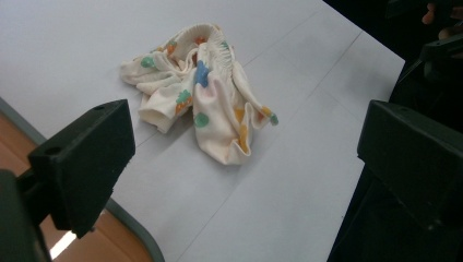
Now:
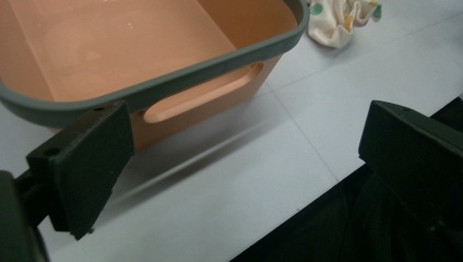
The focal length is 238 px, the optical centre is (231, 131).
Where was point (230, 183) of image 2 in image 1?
out of view
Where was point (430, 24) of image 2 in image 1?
[325, 75]
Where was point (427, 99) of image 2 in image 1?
[341, 182]
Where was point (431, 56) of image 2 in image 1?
[334, 117]
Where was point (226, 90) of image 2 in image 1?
out of view
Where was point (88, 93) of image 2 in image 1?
out of view
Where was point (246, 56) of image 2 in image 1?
out of view
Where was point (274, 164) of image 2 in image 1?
out of view
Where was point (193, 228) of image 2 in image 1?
out of view
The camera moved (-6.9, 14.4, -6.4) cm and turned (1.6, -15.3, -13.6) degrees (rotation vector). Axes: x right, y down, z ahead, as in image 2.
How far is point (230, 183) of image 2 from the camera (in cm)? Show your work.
Same point in image 1: out of view, so can't triangulate
Depth by eye ≈ 18.9 cm
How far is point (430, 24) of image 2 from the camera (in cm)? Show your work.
Same point in image 1: (325, 75)
Lens distortion: small
Corrected for the turn = (325, 75) rotated by (-1.6, 15.3, 13.6) degrees = (420, 109)
Disparity in y = 109 − 24 = 85 px
Pixels from centre = 109 − 131 = -22 px
Depth = (focal length × move down − pixels from centre × move ahead) / disparity = (238 × 14.4 − (-22) × (-6.4)) / 85 = (3427.2 − 140.8) / 85 = 3286.4 / 85 = 38.7 cm
